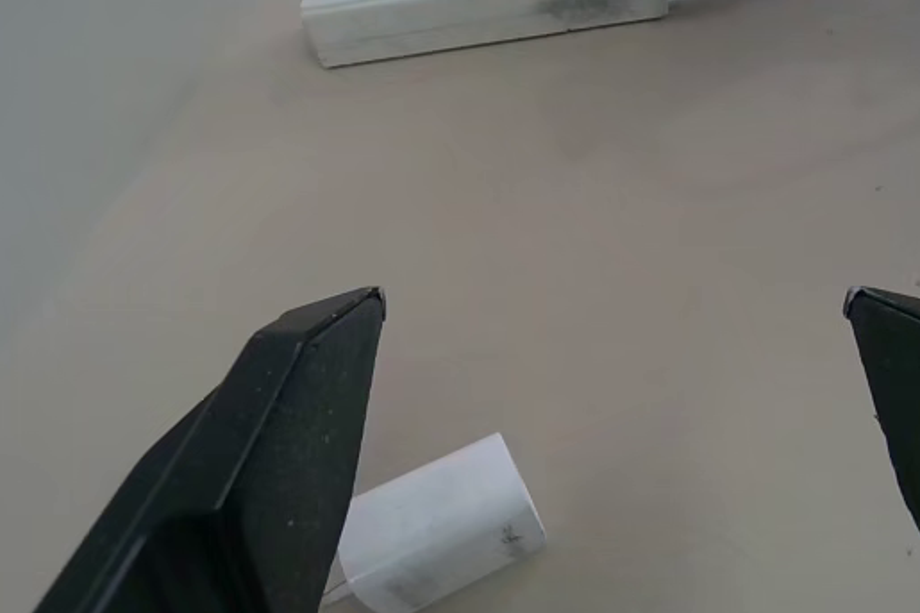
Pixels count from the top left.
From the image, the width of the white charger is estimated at 0.047 m.
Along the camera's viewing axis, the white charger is 0.167 m out.
